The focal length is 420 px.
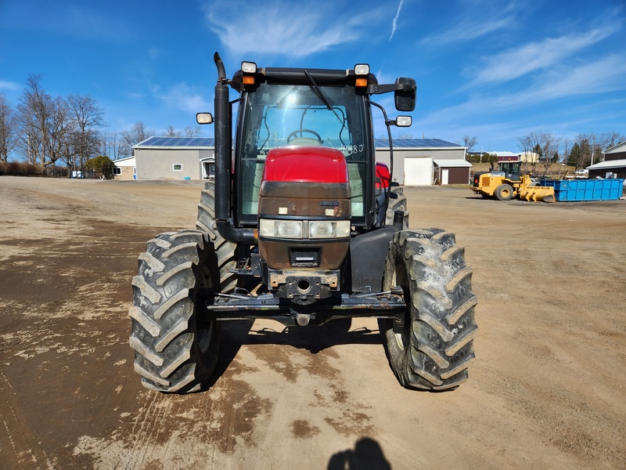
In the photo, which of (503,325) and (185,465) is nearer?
(185,465)

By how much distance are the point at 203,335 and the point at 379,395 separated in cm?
151

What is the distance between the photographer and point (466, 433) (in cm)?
284

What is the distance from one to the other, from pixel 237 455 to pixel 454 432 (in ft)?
4.72

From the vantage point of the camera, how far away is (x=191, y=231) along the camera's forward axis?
340 centimetres

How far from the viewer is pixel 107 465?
8.21ft

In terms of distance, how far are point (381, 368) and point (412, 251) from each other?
4.15ft

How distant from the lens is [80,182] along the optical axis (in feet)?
94.6

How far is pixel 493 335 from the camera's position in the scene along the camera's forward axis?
4.49 meters

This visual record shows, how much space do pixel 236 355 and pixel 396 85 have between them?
110 inches

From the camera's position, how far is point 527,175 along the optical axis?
27203mm

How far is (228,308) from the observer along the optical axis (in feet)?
10.3

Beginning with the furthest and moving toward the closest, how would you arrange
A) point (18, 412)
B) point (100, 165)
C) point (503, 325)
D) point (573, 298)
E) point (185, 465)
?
point (100, 165) > point (573, 298) > point (503, 325) > point (18, 412) > point (185, 465)

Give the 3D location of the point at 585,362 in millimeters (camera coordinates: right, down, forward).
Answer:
(2473, 1153, 3840)

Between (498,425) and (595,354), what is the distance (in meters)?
1.76

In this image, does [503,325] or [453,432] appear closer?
[453,432]

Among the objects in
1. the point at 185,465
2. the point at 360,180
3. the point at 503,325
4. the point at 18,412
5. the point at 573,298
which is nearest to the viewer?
the point at 185,465

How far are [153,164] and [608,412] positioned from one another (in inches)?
1735

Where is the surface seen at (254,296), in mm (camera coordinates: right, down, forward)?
(-452, 476, 3279)

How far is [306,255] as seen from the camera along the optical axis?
9.62ft

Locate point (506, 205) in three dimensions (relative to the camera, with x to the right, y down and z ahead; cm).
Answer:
(1036, -157, 2266)

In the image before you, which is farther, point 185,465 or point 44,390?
point 44,390

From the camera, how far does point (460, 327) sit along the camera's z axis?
2941 mm
